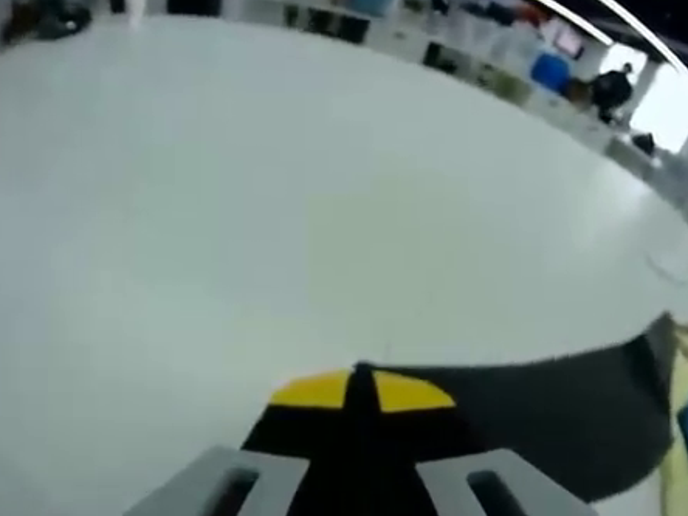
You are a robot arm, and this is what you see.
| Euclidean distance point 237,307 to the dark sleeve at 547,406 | 7.7 inches |
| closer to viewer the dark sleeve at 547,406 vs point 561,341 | the dark sleeve at 547,406 |
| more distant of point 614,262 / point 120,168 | point 614,262 |
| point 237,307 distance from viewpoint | 6.9 inches |
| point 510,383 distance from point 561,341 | 3.3 inches |
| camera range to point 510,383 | 6.7 inches |
